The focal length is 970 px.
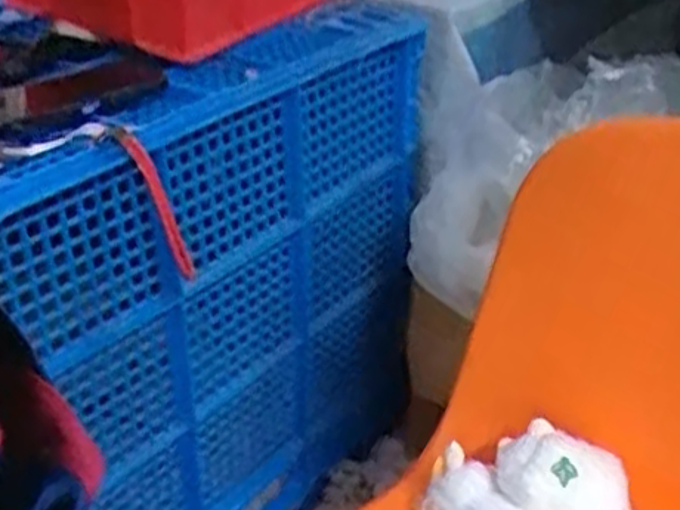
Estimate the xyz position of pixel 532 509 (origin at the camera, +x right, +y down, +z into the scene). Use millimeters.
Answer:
(127, 167, 625)

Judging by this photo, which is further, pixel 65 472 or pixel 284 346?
pixel 284 346

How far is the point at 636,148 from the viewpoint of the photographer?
68.2 cm

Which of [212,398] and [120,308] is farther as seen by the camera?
[212,398]

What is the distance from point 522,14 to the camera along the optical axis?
104.7cm

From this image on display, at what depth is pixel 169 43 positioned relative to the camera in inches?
33.86

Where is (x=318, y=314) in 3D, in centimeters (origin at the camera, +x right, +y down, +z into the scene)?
(-2.2, 6.2, 101.0)

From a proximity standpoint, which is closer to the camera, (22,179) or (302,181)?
(22,179)

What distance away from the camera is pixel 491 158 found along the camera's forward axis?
92.8cm

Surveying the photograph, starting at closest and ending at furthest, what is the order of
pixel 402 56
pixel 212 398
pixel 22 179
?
pixel 22 179 < pixel 212 398 < pixel 402 56

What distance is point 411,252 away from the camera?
40.28 inches

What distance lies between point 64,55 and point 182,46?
111 millimetres

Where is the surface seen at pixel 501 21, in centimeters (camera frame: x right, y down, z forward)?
(17.5, -25.1, 105.3)

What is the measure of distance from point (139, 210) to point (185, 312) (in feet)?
0.428

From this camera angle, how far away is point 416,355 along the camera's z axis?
1058mm

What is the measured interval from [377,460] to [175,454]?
0.317 m

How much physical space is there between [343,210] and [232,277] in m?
0.142

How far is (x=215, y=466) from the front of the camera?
0.945m

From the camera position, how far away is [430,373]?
104.0cm

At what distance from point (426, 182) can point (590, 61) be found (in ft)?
0.752

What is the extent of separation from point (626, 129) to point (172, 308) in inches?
15.56

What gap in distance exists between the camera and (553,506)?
621 millimetres

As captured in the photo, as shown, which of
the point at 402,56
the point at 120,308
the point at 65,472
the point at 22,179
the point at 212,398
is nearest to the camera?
the point at 65,472
